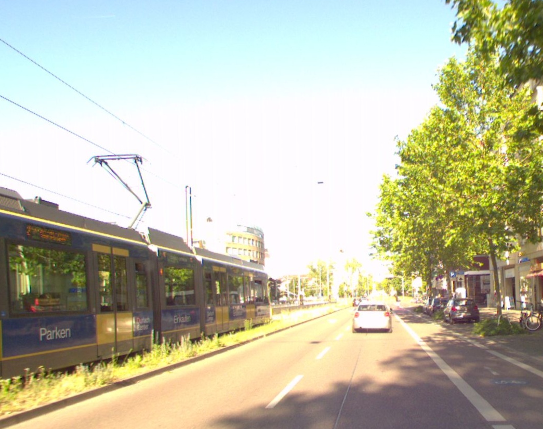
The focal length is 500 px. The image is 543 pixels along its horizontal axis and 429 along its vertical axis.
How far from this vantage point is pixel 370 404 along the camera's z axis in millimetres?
7022

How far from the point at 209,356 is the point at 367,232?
21.7m

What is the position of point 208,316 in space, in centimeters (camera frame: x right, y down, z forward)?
(-202, 350, 1785)

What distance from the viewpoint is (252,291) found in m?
23.9

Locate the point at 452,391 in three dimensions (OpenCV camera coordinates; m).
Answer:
(3.05, 2.90, 7.75)

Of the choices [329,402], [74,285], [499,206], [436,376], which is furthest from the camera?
[499,206]

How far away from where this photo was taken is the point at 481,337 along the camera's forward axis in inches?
735

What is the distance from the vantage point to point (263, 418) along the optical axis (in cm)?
662

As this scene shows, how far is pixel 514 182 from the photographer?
1648cm

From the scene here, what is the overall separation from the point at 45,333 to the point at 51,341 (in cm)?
20

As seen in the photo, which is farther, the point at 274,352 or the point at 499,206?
the point at 499,206

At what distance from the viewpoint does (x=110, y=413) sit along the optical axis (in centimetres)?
729

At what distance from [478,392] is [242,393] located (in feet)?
13.2

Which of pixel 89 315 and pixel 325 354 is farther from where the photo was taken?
pixel 325 354

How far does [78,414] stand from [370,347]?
1032 cm

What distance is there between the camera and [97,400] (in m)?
8.40

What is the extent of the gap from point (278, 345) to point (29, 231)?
9.92 m

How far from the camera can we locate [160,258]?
47.9 feet

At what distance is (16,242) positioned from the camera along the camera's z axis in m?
9.30

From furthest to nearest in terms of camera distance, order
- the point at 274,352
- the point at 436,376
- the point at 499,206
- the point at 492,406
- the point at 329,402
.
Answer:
1. the point at 499,206
2. the point at 274,352
3. the point at 436,376
4. the point at 329,402
5. the point at 492,406

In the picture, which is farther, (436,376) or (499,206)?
(499,206)

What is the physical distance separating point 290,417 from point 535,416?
3286 millimetres

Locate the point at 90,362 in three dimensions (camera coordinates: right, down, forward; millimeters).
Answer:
(-3590, 3045, 10915)
